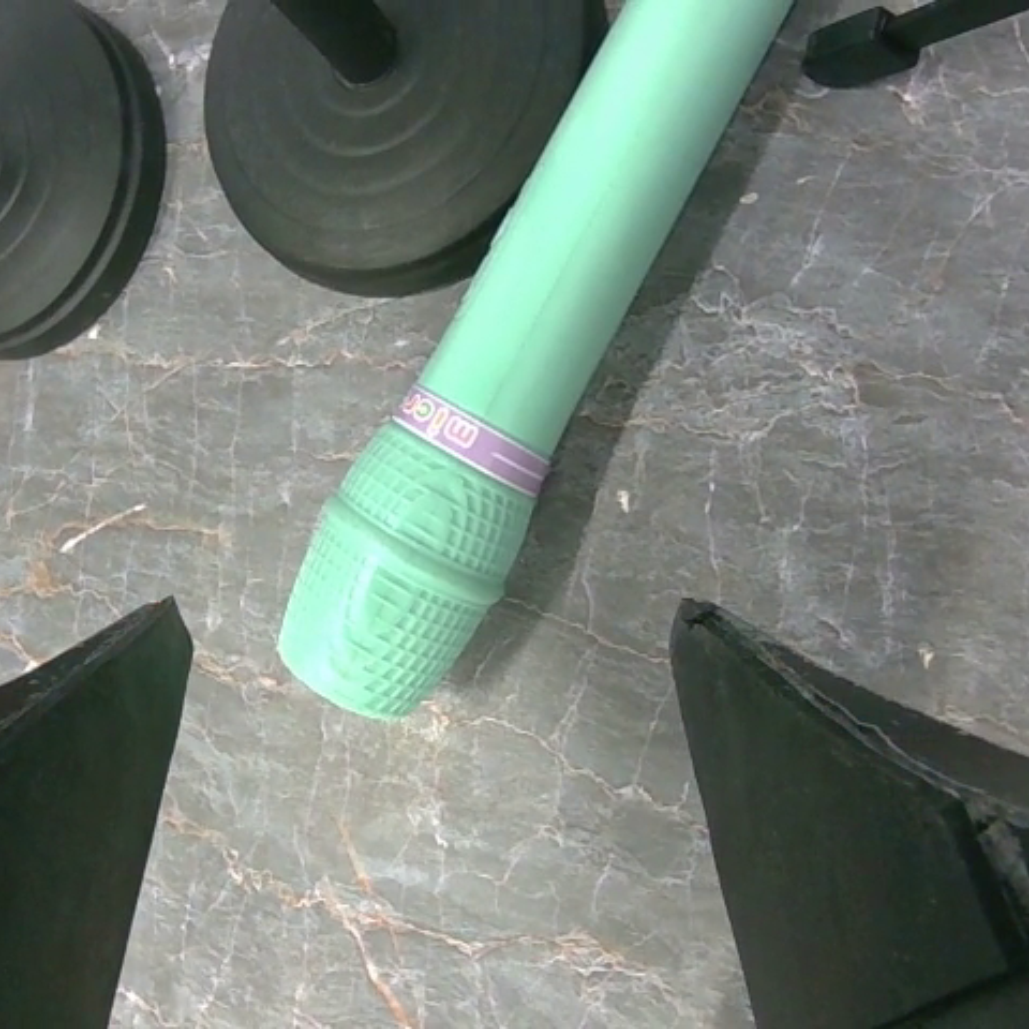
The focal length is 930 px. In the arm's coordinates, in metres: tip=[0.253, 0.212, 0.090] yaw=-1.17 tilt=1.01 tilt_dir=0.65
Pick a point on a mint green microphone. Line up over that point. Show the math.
Mint green microphone: at (425, 515)
Going straight down, the gripper lands at: (553, 608)
Error right in the picture ≈ -0.016 m
Error up in the picture ≈ 0.021 m
Picture right, in the arm's axes = (cos(yaw), sin(yaw)) = (cos(-1.17), sin(-1.17)) = (0.390, -0.921)
Picture up, in the arm's axes = (-sin(yaw), cos(yaw)) = (0.921, 0.390)
Move = error right · picture right + error up · picture up = -0.016 · (0.390, -0.921) + 0.021 · (0.921, 0.390) = (0.013, 0.023) m
New position = tip + move = (0.253, 0.212) + (0.013, 0.023) = (0.266, 0.235) m
Length of the move = √(0.013² + 0.023²) = 0.026 m
Already lined up (within 0.02 m)? 0.026 ≥ 0.02, so no
